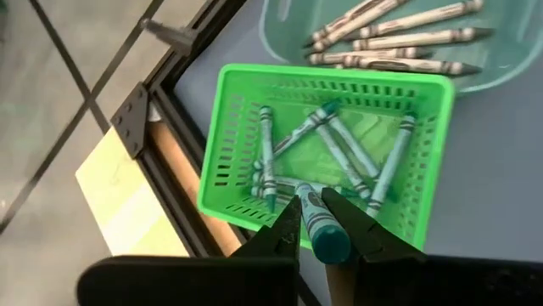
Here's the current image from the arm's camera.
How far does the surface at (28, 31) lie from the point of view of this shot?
The surface at (28, 31) sits about 200.4 cm away.
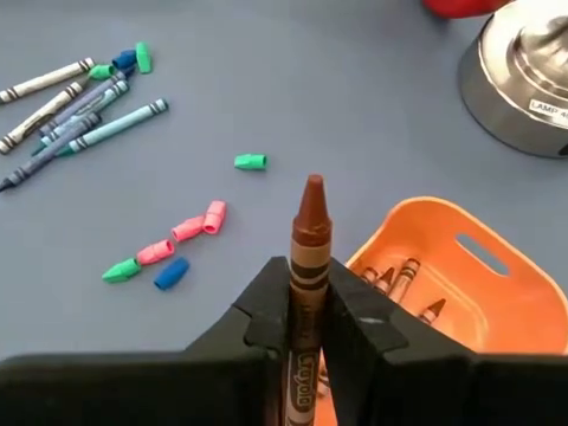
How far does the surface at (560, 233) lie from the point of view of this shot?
The surface at (560, 233) sits about 26.4 cm away.
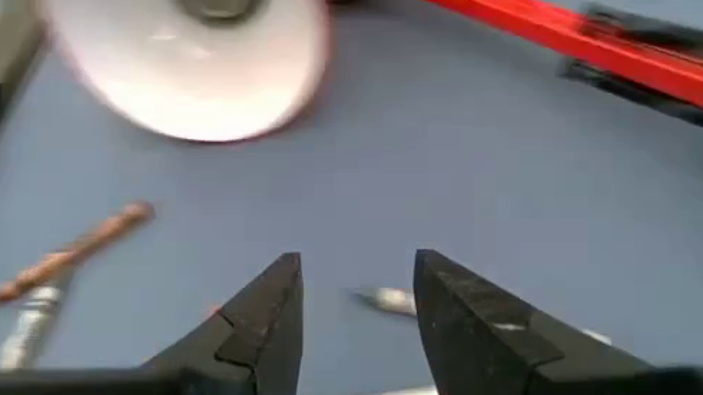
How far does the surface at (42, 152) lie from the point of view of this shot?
The surface at (42, 152) sits about 26.3 cm away.
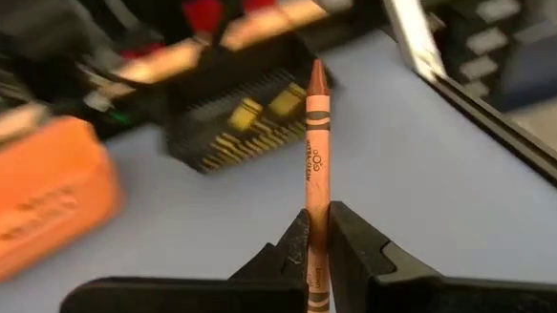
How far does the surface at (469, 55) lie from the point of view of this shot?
The surface at (469, 55) sits about 44.4 cm away.
